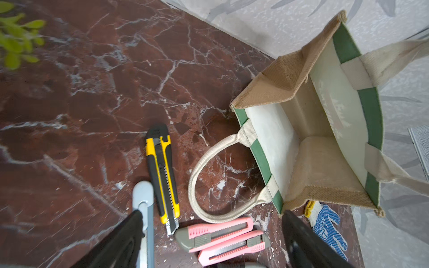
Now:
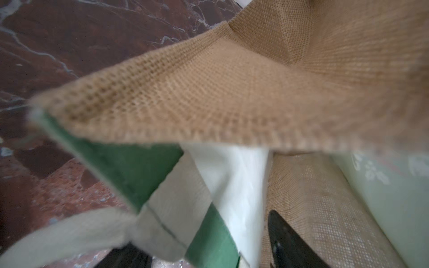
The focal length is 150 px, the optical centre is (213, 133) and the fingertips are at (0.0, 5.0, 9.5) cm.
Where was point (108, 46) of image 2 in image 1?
[200, 81]
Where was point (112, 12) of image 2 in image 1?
[202, 66]
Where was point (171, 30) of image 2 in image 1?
[225, 71]
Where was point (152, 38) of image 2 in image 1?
[217, 76]
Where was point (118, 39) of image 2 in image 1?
[204, 78]
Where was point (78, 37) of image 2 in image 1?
[191, 78]
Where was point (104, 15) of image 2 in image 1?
[199, 68]
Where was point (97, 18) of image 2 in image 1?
[196, 70]
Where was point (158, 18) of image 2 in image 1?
[219, 66]
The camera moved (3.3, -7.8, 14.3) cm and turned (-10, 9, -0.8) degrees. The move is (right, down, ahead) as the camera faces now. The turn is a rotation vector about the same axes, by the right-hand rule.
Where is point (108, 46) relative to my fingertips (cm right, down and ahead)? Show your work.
In image 1: (200, 81)
Lens distortion: small
Corrected for the turn = (200, 81) rotated by (10, -9, 0.8) degrees = (175, 47)
Parallax in x = 175 - 108 = 67 px
Pixels from centre = 175 - 213 = -38 px
Depth = (focal length · move right - pixels from centre · move ahead) / parallax = (150 · 3.3 - (-38) · 14.3) / 67 = (495 - (-543.4)) / 67 = 1038.4 / 67 = 15.5 cm
Right of the camera ≈ -10.8 cm
Down from the camera ≈ -8.4 cm
From the fingertips = (right, down, depth) - fingertips = (-10.8, -8.4, 15.5) - (0.0, 5.0, 9.5) = (-10.8, -13.4, 6.0) cm
Between the fingers? no
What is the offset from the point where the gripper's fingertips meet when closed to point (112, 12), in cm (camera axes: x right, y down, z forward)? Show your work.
In image 1: (202, 66)
Lens distortion: small
Corrected for the turn = (202, 66) rotated by (10, -9, 0.8) degrees = (177, 29)
Parallax in x = 177 - 112 = 65 px
Pixels from centre = 177 - 213 = -36 px
Depth = (focal length · move right - pixels from centre · move ahead) / parallax = (150 · 3.3 - (-36) · 14.3) / 65 = (495 - (-514.8)) / 65 = 1009.8 / 65 = 15.5 cm
Right of the camera ≈ -10.4 cm
Down from the camera ≈ -11.7 cm
From the fingertips = (right, down, depth) - fingertips = (-10.4, -11.7, 15.5) - (0.0, 5.0, 9.5) = (-10.4, -16.7, 6.0) cm
Between the fingers? no
